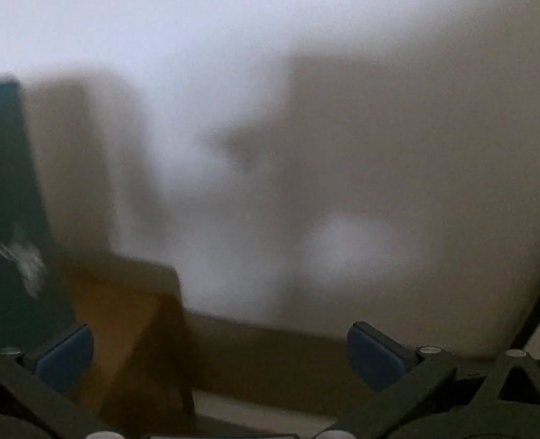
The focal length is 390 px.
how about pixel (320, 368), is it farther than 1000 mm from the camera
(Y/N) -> N
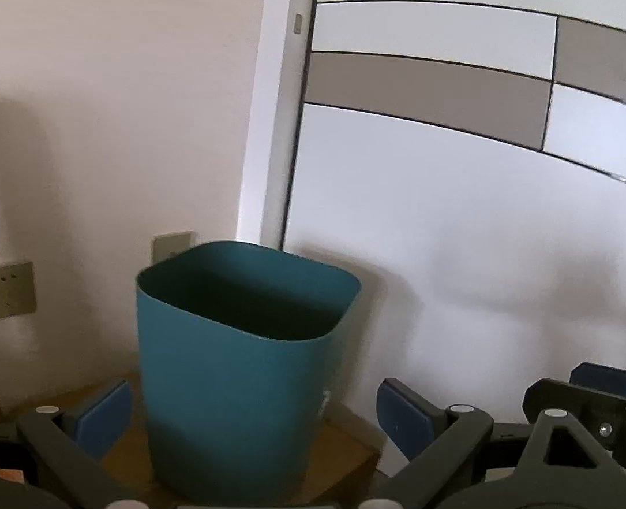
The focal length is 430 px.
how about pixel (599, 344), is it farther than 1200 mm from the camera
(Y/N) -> N
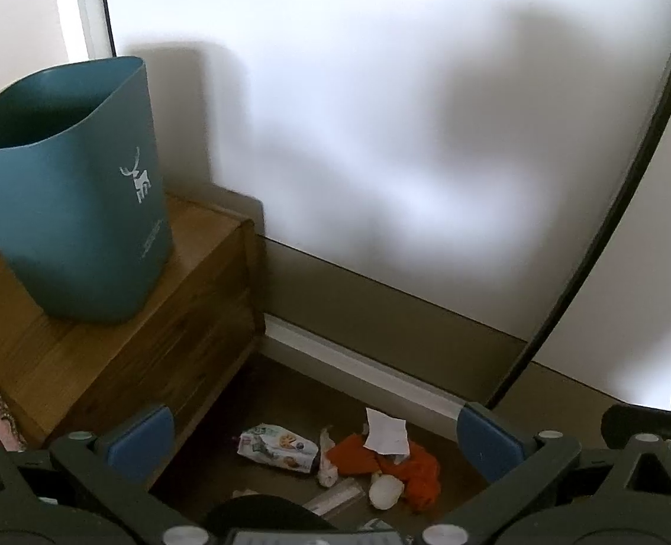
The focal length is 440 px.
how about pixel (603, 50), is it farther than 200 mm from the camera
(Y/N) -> Y
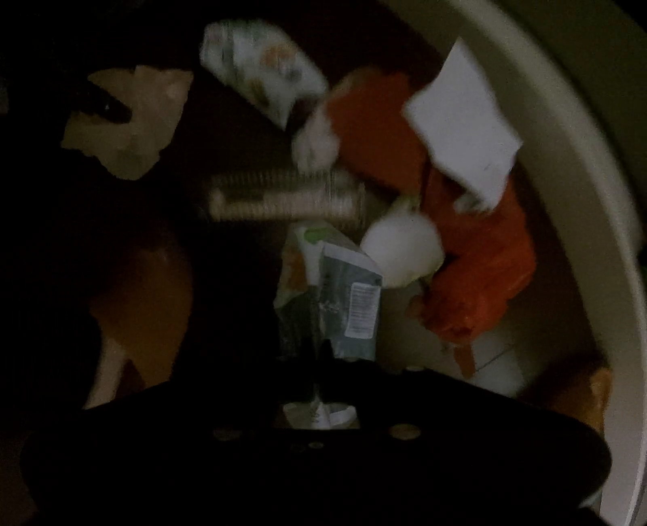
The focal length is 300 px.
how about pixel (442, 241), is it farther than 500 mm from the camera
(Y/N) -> N
